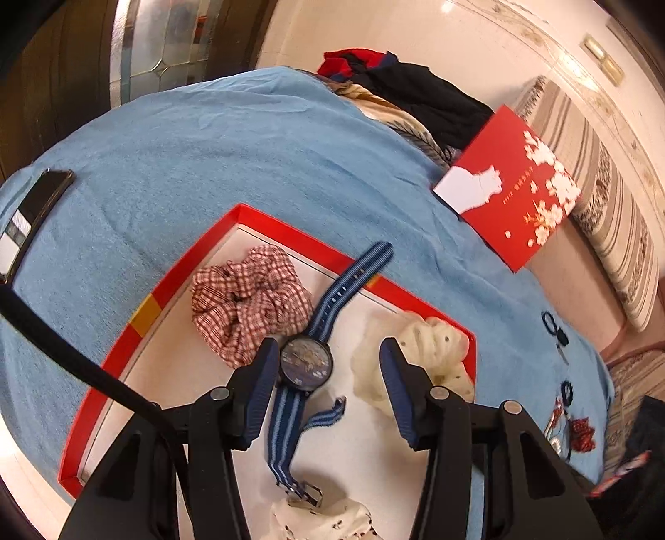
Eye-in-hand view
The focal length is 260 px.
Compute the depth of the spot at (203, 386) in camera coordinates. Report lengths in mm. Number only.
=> 138
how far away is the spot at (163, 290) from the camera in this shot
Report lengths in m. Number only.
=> 0.144
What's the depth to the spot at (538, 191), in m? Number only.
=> 0.328
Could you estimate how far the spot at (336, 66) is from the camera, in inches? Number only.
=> 21.9
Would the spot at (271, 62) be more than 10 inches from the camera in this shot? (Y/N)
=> Y
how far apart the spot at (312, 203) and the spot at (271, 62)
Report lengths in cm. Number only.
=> 95.5
